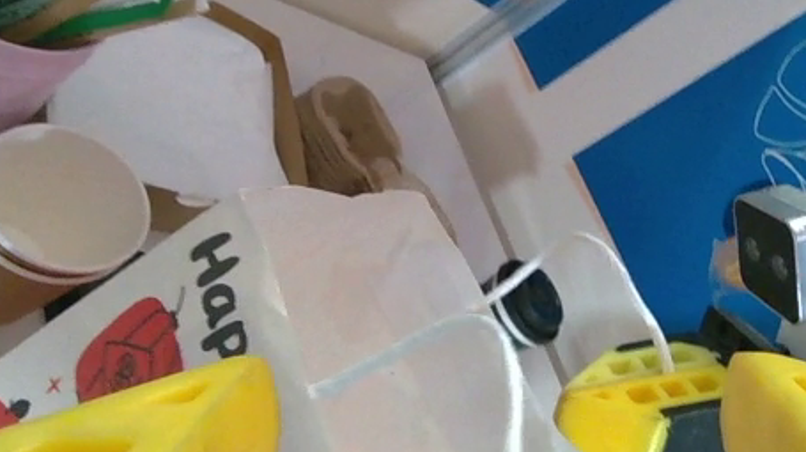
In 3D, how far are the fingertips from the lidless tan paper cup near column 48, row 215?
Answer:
It measures 339 mm.
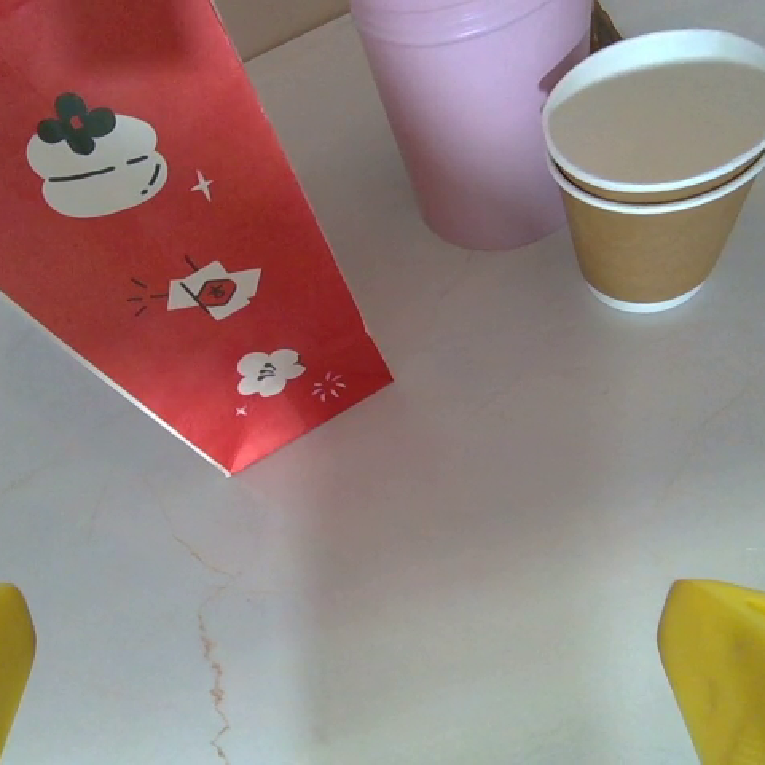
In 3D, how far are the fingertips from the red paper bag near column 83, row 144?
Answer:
It measures 160 mm.
